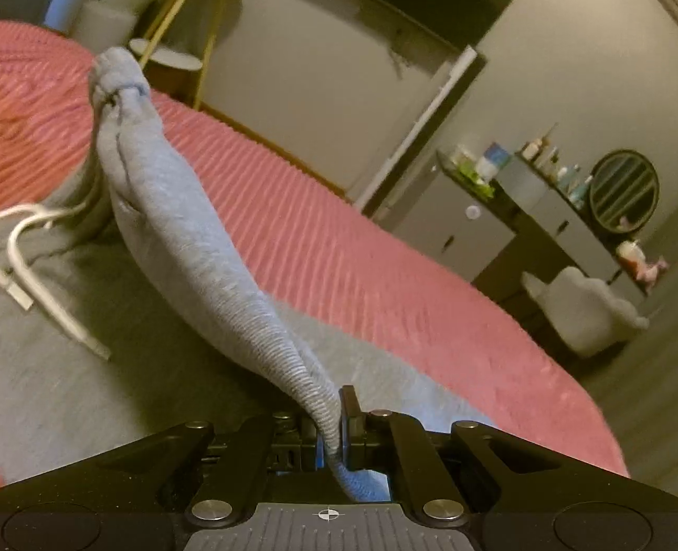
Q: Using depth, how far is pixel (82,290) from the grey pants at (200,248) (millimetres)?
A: 155 millimetres
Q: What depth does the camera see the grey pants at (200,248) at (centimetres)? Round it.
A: 14 centimetres
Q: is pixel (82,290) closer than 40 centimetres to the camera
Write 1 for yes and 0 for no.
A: 1
